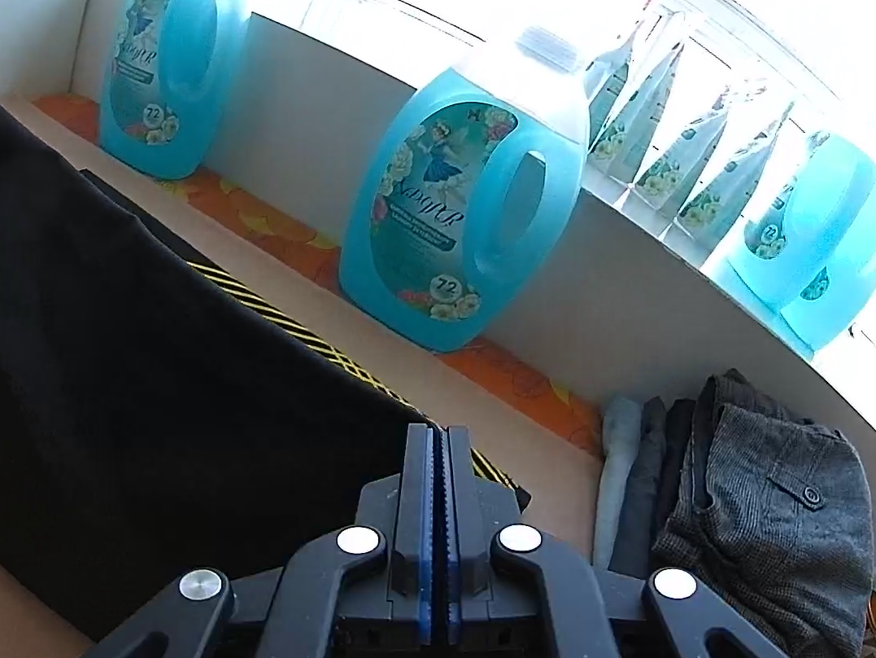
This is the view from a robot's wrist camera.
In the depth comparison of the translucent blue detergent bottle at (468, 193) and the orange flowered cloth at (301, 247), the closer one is the translucent blue detergent bottle.
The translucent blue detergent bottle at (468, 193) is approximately 6 inches in width.
